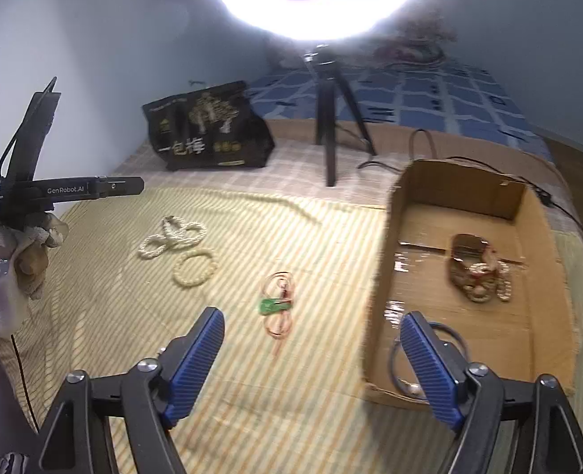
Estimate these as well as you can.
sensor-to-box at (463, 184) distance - 28.0 centimeters
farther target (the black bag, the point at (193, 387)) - The black bag
